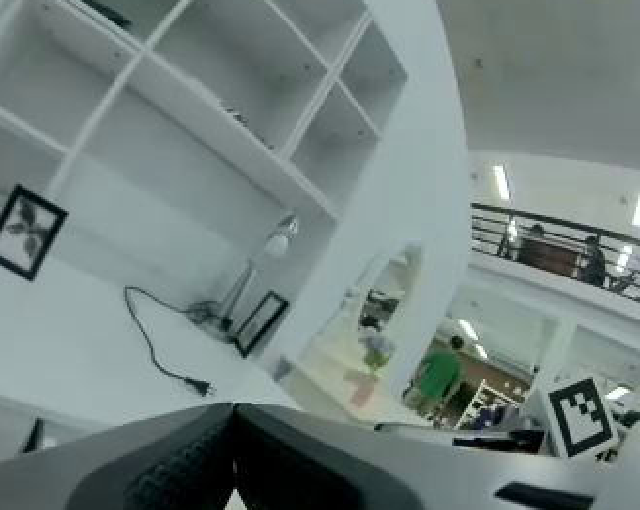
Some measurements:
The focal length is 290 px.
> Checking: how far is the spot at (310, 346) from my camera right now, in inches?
52.9in
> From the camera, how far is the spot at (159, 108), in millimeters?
677mm
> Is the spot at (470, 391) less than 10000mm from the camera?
yes
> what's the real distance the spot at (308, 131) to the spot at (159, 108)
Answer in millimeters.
527mm
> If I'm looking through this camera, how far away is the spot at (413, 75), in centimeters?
140.6cm
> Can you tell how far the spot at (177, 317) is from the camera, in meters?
0.754m
